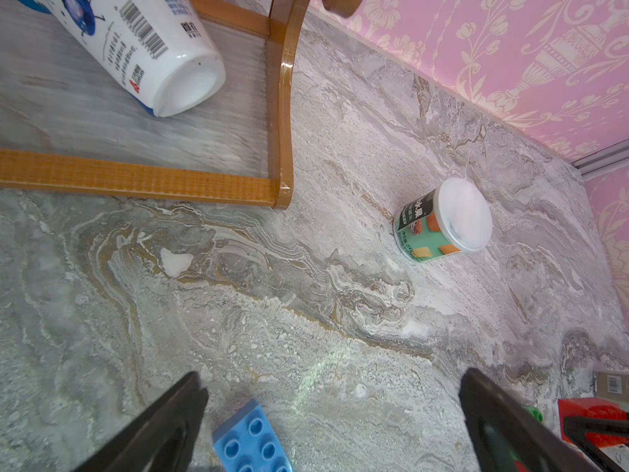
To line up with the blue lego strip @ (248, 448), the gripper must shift left.
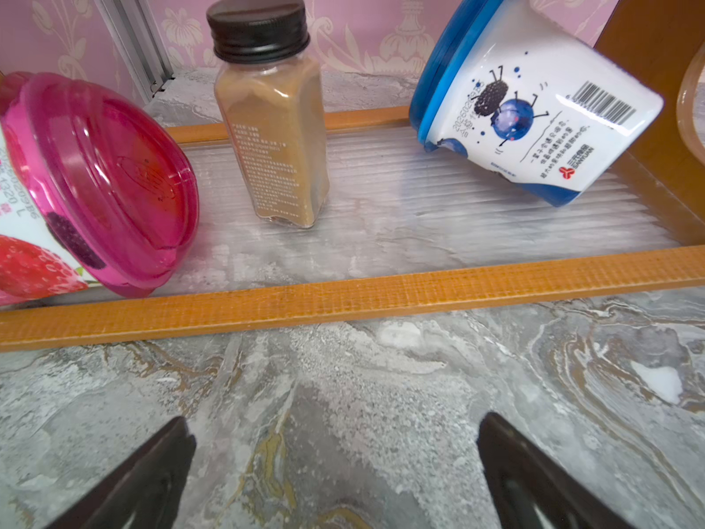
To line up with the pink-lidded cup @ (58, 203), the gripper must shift left.
